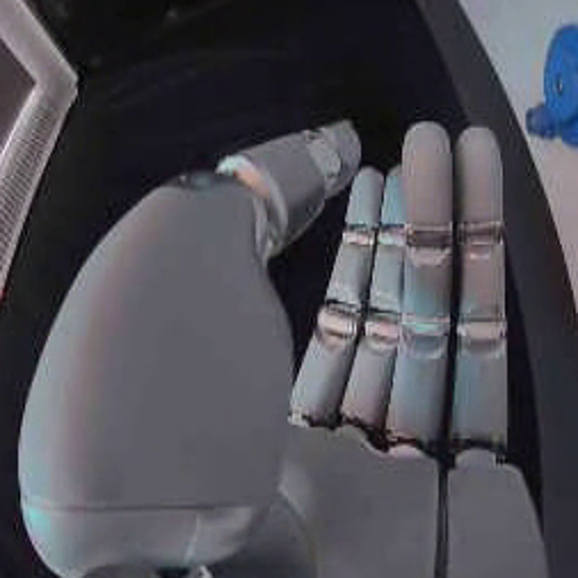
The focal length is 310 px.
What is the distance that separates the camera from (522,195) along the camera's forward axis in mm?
246

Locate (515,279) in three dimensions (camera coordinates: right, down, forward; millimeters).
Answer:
(247, -2, 287)

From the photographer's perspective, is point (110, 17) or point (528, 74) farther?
point (110, 17)

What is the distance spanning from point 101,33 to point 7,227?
85.1 cm

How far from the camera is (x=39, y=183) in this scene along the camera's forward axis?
3.703 feet

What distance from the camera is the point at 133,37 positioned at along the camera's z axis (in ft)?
3.583

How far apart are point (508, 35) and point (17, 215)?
1675 millimetres

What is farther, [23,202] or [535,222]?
[23,202]

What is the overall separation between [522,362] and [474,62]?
0.930 ft

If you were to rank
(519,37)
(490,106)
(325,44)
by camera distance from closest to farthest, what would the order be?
1. (519,37)
2. (490,106)
3. (325,44)

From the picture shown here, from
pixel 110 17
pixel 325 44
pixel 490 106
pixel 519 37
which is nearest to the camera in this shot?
pixel 519 37

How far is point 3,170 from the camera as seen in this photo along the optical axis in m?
0.974

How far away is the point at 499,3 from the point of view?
193 mm

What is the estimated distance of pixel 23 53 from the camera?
3.085 feet

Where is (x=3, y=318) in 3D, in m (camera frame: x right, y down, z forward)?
(-1.271, 0.149, 1.023)

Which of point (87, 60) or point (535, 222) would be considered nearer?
point (535, 222)

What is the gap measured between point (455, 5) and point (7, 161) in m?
1.651

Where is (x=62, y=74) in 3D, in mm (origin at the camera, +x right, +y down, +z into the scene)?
(-1133, -833, 1125)

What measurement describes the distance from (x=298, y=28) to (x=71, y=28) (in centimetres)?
119.5

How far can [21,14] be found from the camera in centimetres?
87.2

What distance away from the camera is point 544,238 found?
0.213 metres

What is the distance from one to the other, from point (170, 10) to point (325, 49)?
2.592ft

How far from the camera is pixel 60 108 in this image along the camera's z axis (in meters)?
1.151
